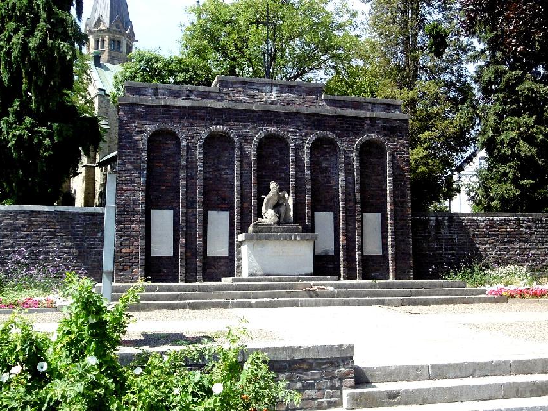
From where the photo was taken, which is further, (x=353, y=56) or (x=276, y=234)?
(x=353, y=56)

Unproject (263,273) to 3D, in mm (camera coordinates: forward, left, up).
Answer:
(15645, 293, -1841)

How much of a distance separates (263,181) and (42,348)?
42.9ft

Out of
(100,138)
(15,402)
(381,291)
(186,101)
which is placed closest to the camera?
(15,402)

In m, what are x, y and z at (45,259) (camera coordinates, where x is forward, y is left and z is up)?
(16.45, 6.43, -1.51)

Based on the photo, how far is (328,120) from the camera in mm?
17967

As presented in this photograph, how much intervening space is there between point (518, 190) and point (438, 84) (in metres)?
6.94

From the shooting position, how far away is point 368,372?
6093 millimetres

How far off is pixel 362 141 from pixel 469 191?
10202 millimetres

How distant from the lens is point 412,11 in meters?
29.6

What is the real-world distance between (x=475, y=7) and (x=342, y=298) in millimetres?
8381

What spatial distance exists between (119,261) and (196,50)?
1620 cm

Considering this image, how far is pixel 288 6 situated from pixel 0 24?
1403cm

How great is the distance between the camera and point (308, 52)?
2961 centimetres

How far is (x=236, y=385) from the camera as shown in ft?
15.1

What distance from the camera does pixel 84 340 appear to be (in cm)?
456

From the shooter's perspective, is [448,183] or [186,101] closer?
[186,101]

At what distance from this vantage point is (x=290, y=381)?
5.54 meters

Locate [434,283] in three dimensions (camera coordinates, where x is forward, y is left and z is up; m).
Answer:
(15.01, -4.23, -2.04)

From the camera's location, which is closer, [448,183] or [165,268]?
[165,268]

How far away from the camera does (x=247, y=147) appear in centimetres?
1735

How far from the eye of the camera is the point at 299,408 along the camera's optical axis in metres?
5.55

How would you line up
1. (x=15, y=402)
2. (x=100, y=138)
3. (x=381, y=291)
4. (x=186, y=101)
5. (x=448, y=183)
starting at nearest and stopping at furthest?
(x=15, y=402) < (x=381, y=291) < (x=186, y=101) < (x=100, y=138) < (x=448, y=183)
